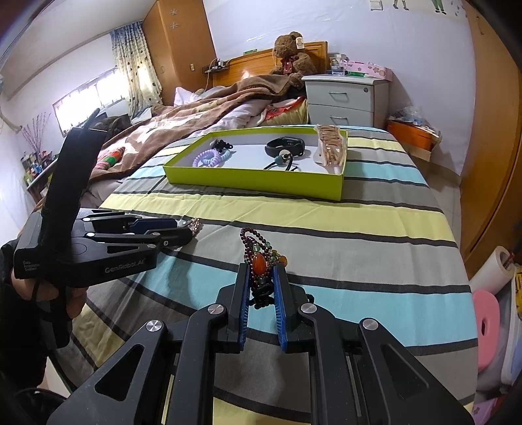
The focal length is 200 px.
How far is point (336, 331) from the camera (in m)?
0.062
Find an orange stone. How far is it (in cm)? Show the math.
Position in the image: (258, 260)
Opposite edges: (259, 253), (259, 274)
Apparent span = 274 - 253 = 21 px
True span ≈ 1.3 cm
Distance = focal length * true span / apparent span = 200 * 1.3 / 21 = 12.4 cm
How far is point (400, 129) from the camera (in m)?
0.858
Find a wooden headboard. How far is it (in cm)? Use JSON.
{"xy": [260, 62], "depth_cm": 141.1}
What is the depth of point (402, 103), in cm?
88.6
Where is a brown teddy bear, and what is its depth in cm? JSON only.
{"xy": [296, 62], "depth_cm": 93.7}
